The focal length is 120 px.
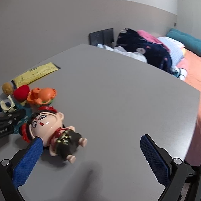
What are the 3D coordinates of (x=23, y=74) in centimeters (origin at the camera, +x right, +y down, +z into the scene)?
(-21.4, -7.4, 27.5)

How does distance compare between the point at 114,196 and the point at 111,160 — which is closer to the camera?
the point at 114,196

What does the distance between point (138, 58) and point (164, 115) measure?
1.074 ft

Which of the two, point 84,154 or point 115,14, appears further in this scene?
point 115,14

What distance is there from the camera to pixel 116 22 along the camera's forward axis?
1.874 ft

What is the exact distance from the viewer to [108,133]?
185 mm

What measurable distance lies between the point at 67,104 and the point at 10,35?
1.003 ft

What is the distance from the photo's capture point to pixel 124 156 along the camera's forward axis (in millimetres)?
157

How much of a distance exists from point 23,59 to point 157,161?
1.470 feet

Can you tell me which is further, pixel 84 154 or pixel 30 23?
pixel 30 23

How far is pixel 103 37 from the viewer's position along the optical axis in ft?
1.833

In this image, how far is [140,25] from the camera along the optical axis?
2.536ft

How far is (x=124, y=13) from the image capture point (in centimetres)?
57.0

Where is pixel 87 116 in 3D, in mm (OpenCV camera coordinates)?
(-22, 28, 211)

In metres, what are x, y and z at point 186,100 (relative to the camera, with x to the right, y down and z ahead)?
(0.204, -0.002, 0.228)

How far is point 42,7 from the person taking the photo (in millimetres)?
273

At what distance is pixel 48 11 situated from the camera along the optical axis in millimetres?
299

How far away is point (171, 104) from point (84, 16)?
47.4 cm

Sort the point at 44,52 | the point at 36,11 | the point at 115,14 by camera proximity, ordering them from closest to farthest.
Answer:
the point at 36,11, the point at 44,52, the point at 115,14

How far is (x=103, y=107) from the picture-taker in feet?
0.732

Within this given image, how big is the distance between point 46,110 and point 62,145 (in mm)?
66

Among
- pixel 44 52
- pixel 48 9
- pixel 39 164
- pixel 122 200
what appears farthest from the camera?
pixel 44 52

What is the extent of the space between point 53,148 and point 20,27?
380 mm
